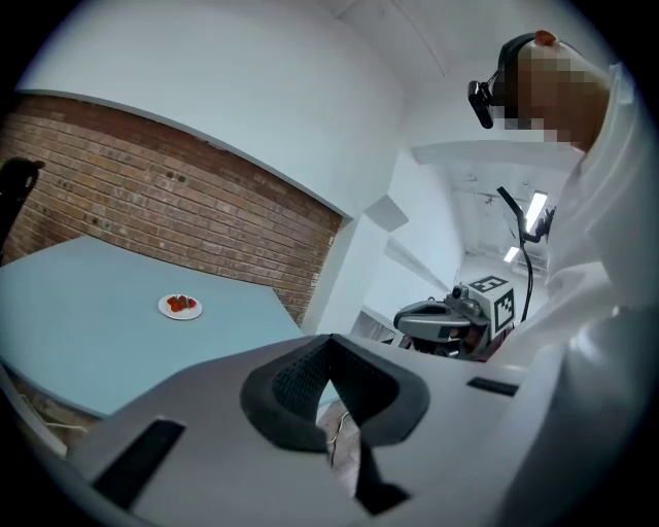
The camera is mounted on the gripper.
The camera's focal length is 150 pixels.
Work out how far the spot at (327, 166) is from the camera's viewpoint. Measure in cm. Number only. 87.5
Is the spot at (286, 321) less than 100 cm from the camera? Yes.
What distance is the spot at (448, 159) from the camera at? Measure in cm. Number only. 89.2
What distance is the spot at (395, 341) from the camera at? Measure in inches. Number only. 47.9
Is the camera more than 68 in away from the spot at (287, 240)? No.
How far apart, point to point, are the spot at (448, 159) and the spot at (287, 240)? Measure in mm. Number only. 1350
